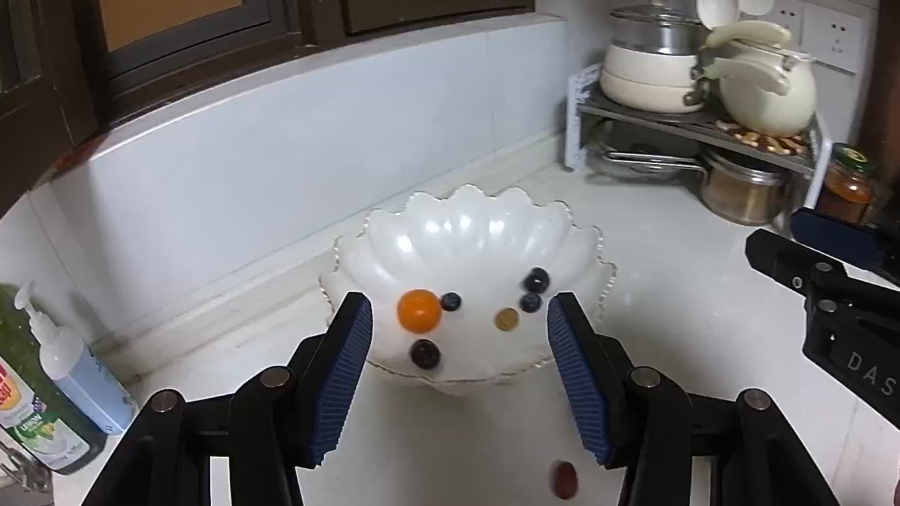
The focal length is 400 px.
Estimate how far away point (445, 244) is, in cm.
48.5
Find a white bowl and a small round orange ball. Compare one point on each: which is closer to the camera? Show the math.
White bowl: at (476, 245), depth ≈ 48.4 cm
Small round orange ball: at (418, 309), depth ≈ 37.1 cm
Comparison: 37.1 < 48.4
Answer: small round orange ball
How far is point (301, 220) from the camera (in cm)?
43.9
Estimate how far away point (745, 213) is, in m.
0.472
